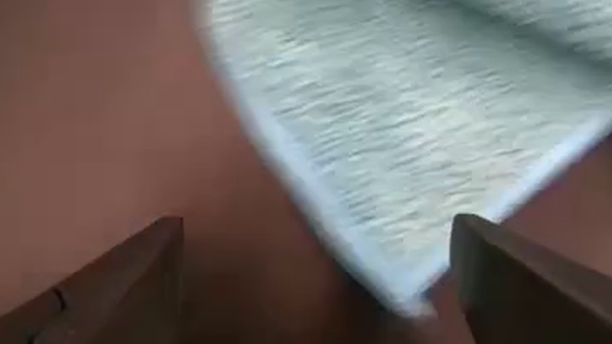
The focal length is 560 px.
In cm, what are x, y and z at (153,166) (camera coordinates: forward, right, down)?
(12.8, -3.6, -0.1)

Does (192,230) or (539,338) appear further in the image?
(192,230)

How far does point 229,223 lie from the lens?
13.0 cm

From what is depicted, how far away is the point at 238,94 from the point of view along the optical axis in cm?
13.4

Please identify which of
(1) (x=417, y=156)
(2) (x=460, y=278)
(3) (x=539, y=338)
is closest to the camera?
(3) (x=539, y=338)

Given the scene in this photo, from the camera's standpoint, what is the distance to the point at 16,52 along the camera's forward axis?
0.125 m

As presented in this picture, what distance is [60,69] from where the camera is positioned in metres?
0.126

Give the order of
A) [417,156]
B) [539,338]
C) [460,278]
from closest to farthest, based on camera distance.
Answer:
[539,338] < [460,278] < [417,156]

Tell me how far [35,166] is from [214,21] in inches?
2.15

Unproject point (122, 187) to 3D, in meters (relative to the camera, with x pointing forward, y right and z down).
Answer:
(0.125, -0.042, 0.003)

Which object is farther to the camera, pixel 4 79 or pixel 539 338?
pixel 4 79

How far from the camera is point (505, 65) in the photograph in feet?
0.475

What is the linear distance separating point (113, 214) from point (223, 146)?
30 millimetres

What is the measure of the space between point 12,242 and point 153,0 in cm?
6.6

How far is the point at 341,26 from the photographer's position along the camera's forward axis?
13.9 cm

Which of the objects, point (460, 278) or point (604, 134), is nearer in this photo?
point (460, 278)

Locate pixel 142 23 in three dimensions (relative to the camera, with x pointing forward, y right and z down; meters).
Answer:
(0.133, -0.040, -0.037)

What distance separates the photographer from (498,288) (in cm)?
9.2

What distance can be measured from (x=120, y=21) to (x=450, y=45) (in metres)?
0.083

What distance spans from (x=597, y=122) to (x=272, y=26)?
88mm

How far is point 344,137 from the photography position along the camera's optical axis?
0.135m

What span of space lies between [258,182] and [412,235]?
0.039 m

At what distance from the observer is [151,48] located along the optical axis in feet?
0.433
